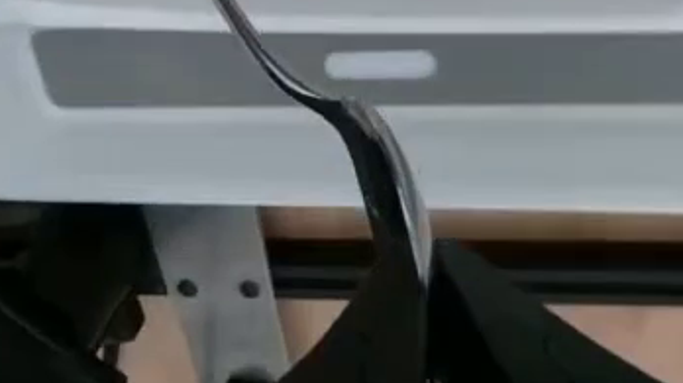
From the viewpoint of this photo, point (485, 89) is 9.3 inches away.
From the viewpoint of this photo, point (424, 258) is 3.8 inches away.
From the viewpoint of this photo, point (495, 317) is 3.0 inches away.
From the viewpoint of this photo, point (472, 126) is 9.4 inches away.
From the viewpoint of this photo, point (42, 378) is 7.4 inches away.
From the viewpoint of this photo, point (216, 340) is 12.8 inches away.
